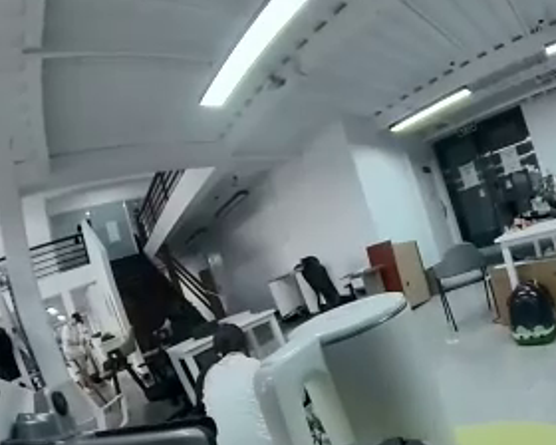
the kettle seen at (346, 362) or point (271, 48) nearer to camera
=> The kettle seen at (346, 362).
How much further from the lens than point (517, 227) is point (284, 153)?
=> 2.78 meters.
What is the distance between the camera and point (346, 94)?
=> 3.56 meters.
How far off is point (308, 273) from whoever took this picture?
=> 3.80 meters.
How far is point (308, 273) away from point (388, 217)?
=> 1.27 meters.
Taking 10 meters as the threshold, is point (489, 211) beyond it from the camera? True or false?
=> False.
